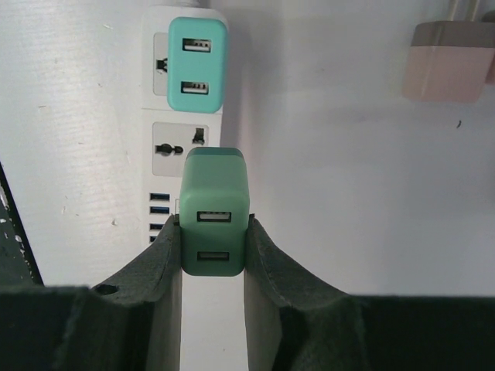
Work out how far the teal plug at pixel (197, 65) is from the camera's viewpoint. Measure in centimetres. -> ~16.1 cm
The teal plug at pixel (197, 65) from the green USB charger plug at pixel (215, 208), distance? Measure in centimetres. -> ~7.8 cm
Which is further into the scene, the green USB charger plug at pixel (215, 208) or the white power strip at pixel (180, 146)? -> the white power strip
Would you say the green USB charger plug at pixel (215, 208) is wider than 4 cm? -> no
